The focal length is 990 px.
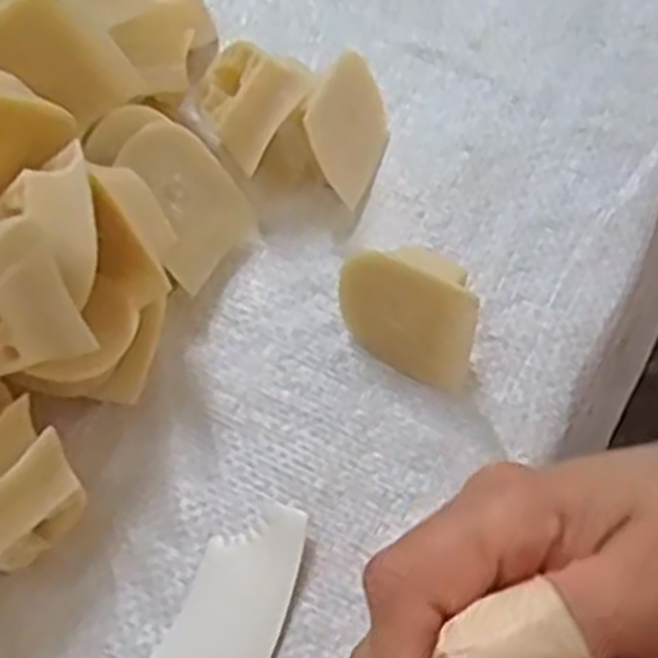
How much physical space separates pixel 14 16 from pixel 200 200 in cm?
7.3

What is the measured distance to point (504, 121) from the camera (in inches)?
14.27

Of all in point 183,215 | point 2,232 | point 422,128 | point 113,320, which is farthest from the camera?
point 422,128

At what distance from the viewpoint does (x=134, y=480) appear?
30.1cm

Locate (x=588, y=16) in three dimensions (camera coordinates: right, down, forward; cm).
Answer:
(9.8, -11.7, 38.1)

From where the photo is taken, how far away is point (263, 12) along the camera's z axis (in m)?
0.39

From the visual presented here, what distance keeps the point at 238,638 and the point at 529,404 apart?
0.375 ft

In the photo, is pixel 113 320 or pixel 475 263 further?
pixel 475 263

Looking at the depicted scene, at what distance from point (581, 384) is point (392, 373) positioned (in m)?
0.06

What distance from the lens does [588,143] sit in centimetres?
35.6

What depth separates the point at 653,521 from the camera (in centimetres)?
19.7

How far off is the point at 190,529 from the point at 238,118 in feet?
0.44

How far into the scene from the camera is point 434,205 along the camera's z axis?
34.6cm

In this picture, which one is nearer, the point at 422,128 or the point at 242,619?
the point at 242,619

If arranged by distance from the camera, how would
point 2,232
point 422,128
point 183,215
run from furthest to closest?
point 422,128 > point 183,215 > point 2,232

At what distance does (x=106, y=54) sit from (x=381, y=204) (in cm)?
10.0

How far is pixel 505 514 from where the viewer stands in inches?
7.76

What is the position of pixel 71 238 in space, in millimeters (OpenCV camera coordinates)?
(-68, -23, 270)

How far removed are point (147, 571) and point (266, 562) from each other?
36mm

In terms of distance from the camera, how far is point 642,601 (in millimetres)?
185

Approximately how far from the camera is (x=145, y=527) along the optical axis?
294mm

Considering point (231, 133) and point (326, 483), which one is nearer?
point (326, 483)

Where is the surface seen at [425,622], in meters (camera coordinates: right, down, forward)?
(0.019, 0.057, 0.186)
